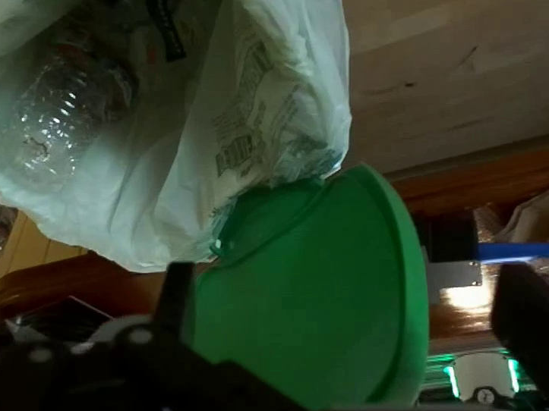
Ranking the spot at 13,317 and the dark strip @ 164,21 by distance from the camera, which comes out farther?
The spot at 13,317, it's more distant.
